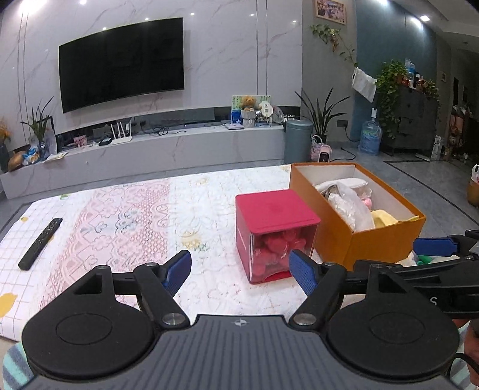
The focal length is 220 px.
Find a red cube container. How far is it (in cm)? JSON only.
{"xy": [275, 222], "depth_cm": 32.7}
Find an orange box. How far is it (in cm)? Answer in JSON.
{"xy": [341, 245], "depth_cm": 34.3}
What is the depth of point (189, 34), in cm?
151.0
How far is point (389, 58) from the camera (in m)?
1.937
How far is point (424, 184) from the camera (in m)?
1.663
